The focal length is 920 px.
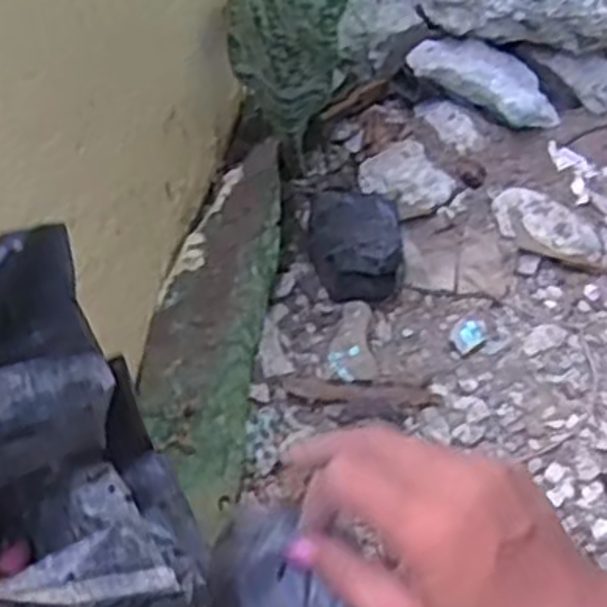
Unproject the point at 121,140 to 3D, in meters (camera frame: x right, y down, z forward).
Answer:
(-0.129, -0.116, 0.652)

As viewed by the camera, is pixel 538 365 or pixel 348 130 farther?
pixel 348 130

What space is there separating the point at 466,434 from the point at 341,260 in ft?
0.577

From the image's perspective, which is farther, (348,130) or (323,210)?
(348,130)

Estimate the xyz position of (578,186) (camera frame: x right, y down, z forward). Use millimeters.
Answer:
(266, -113, 871)

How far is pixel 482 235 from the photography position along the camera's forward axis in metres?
0.842

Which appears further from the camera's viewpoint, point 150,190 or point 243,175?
point 243,175

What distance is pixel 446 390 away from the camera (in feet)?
2.350

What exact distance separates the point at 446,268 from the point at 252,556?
494 millimetres

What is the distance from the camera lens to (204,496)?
2.040 feet

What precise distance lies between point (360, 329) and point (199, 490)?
202mm

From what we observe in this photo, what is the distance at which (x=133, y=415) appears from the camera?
1.133 feet

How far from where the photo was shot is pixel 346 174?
0.912m

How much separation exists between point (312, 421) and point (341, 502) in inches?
14.27

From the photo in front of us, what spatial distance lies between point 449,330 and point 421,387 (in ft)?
0.231

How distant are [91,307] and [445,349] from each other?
0.977 ft

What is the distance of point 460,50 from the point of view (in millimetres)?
904

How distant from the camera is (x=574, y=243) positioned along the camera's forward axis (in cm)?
81.9

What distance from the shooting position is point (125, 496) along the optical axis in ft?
0.965

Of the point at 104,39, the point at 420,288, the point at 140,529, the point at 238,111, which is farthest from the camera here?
the point at 238,111

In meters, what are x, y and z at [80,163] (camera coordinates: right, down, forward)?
(-0.138, -0.087, 0.573)

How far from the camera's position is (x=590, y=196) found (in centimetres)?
86.1

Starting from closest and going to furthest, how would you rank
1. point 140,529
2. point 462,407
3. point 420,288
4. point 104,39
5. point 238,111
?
1. point 140,529
2. point 104,39
3. point 462,407
4. point 420,288
5. point 238,111
